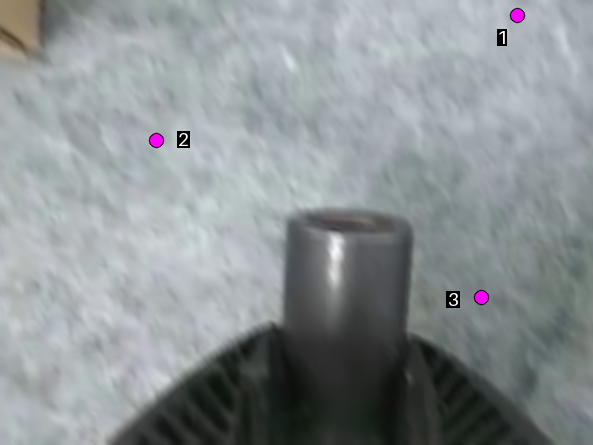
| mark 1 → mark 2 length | 6.8 cm |
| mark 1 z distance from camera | 14.1 cm |
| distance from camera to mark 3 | 13.8 cm |
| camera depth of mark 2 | 14.5 cm |
